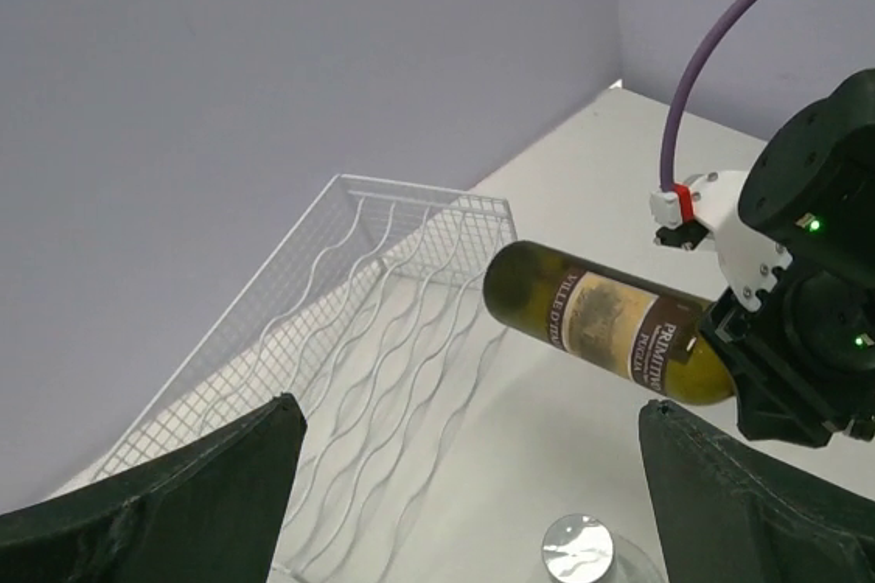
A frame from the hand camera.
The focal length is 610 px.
Let me know the depth of the bottle at <627, 324>. In cm, please. Roughly is fine. -> 41 cm
For a two-finger grasp, how wide is the bottle at <627, 324>? In cm, please. Roughly is fine. -> 7 cm
